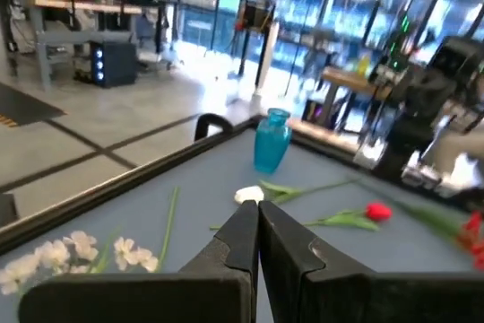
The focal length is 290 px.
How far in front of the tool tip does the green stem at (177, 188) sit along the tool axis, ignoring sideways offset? Along the tool axis, the green stem at (177, 188) sits beyond the tool tip by 368 millimeters.
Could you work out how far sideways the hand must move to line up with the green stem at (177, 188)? The lateral move that lines the hand up with the green stem at (177, 188) is 106 millimeters to the left.
